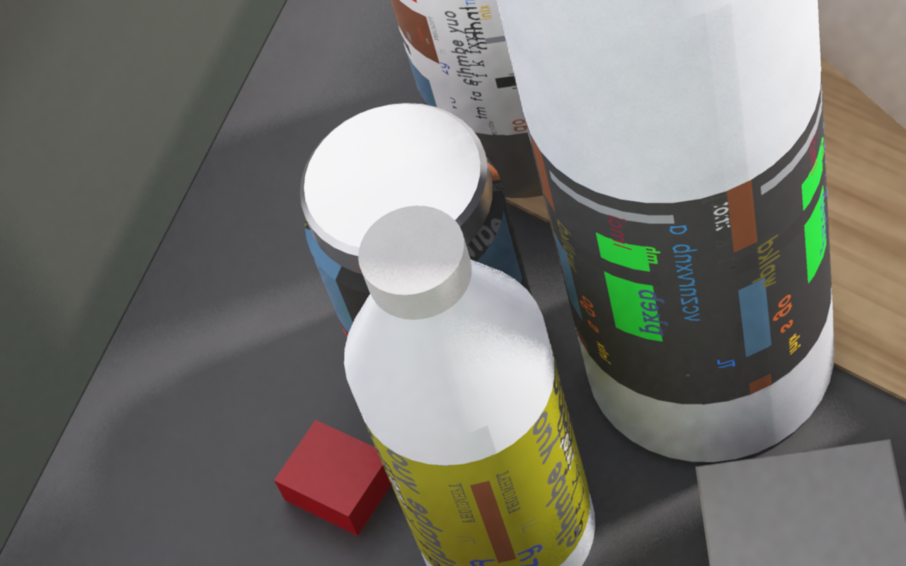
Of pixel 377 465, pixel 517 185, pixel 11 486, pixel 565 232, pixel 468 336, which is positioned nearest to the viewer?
pixel 468 336

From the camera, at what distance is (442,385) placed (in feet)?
1.954

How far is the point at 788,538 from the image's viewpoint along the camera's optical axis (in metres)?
0.649

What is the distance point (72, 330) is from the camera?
92.3 cm

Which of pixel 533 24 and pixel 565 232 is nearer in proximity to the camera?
pixel 533 24

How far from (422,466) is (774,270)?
122 mm

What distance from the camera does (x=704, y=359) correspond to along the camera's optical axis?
0.660m

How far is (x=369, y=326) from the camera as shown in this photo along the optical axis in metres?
0.602

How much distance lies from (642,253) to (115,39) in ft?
1.207

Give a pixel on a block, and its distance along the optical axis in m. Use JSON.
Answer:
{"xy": [334, 477], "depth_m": 0.725}

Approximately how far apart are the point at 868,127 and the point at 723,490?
0.611 feet

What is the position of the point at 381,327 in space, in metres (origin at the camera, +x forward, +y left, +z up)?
(0.595, 0.021, -0.013)

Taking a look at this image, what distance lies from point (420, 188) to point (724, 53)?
0.154 m

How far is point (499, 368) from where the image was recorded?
1.967 ft

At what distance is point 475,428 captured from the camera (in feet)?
1.979

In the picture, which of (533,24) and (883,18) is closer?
(533,24)

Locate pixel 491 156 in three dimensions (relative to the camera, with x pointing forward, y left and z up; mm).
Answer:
(773, -14, 47)

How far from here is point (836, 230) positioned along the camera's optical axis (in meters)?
0.759
